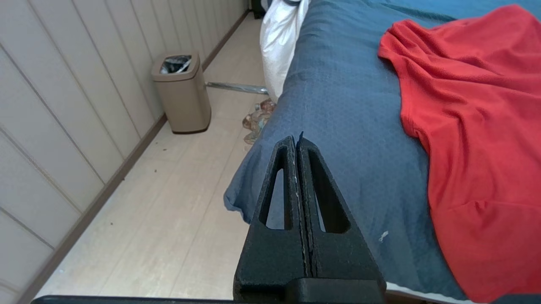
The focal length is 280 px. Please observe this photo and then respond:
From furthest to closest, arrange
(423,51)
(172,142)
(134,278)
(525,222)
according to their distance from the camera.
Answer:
1. (172,142)
2. (134,278)
3. (423,51)
4. (525,222)

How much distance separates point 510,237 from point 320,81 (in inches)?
11.63

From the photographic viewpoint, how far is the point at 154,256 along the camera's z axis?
98.9 centimetres

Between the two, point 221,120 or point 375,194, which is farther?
point 221,120

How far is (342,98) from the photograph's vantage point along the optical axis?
37.2 centimetres

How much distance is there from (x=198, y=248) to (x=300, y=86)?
0.800 m

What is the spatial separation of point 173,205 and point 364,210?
95.0 cm

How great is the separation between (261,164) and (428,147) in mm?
206

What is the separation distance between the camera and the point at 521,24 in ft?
1.304

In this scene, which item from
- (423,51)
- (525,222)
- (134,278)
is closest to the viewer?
(525,222)

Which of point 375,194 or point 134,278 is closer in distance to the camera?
point 375,194

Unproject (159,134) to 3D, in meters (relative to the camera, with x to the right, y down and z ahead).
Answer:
(-0.570, -0.117, 1.385)

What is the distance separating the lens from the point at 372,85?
0.381 metres

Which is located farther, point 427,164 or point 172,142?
point 172,142

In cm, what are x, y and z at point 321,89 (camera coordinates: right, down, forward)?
(7.0, -9.6, 38.8)

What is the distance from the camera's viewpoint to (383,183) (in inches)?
12.75

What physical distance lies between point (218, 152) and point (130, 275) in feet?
2.000

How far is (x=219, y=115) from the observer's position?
1454 mm

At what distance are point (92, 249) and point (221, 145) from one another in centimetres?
66.1

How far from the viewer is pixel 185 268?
95.4 cm

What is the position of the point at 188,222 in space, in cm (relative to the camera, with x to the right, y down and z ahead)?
(-32.8, 25.4, 107.3)

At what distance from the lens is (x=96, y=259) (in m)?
0.997

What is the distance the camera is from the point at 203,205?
3.664ft
